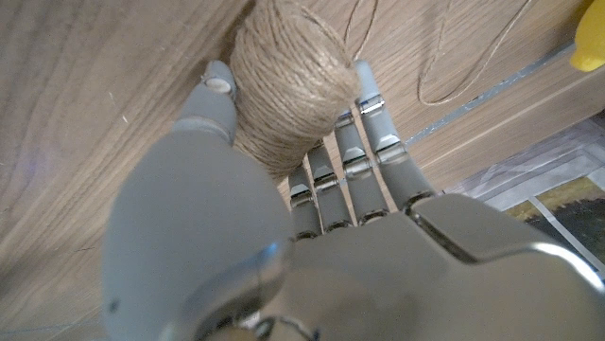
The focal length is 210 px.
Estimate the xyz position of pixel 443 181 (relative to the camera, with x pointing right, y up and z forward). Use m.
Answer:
(0.289, -0.010, 0.417)

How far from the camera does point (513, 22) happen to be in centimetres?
18.1

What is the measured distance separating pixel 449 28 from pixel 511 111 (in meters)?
0.216

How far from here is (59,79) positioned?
0.119 meters

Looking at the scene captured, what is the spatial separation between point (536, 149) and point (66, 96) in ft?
2.225

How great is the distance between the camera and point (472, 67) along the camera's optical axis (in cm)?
20.9

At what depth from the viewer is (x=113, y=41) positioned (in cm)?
11.4

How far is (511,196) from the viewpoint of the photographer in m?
0.408

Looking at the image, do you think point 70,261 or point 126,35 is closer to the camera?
point 126,35

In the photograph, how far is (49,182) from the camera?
0.544ft

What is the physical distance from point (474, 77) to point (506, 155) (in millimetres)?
302

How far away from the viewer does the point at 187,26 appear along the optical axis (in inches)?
4.69

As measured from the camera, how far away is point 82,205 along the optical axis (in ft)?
0.633

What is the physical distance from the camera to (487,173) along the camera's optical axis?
1.455 ft

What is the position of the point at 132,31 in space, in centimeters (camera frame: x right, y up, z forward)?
(-8.9, 7.2, 11.4)

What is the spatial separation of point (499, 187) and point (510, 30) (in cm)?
34.9

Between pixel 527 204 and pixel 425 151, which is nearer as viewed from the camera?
pixel 425 151

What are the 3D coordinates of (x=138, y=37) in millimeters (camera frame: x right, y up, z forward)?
(-88, 70, 116)

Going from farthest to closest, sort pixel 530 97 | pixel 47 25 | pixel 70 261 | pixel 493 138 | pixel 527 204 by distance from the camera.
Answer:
pixel 527 204
pixel 493 138
pixel 530 97
pixel 70 261
pixel 47 25

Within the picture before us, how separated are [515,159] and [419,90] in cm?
39.1

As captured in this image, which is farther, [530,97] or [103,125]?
[530,97]

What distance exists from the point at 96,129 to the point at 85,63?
4.5 centimetres

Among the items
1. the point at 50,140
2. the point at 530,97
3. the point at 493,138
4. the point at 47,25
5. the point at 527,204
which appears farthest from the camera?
the point at 527,204
